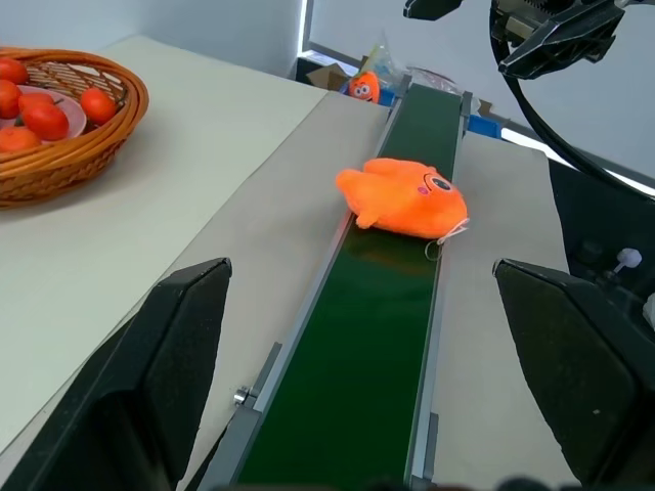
For this image, is the camera closer to the surface at (394, 325) or not, when compared with the surface at (611, 451)?
(1) No
(2) Yes
(1) No
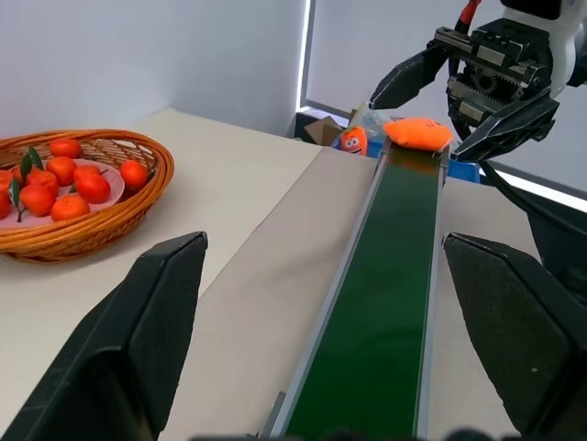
For this image, is the camera closer to the surface at (88, 190) or not, when compared with the surface at (182, 271)?
(1) Yes
(2) No
(2) No
